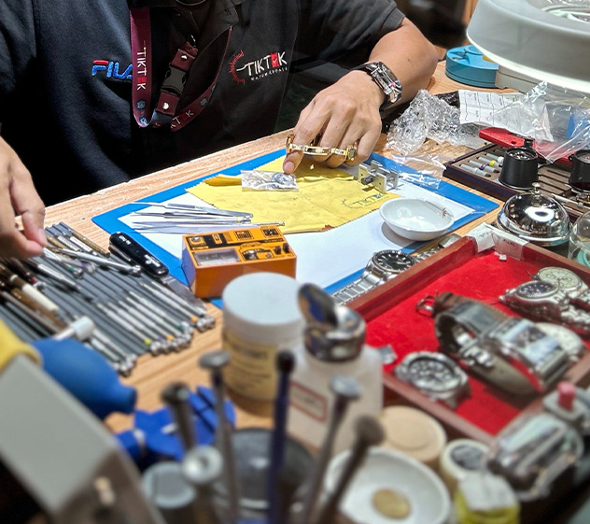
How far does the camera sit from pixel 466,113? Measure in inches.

About 51.7 inches from the camera.

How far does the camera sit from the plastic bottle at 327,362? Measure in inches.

About 28.9 inches from the camera.

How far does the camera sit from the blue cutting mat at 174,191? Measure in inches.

About 44.2 inches from the camera.

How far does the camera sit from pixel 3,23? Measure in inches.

About 47.3 inches from the camera.

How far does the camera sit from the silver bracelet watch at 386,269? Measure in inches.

About 38.7 inches from the camera.

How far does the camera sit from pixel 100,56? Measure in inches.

About 49.5 inches from the camera.

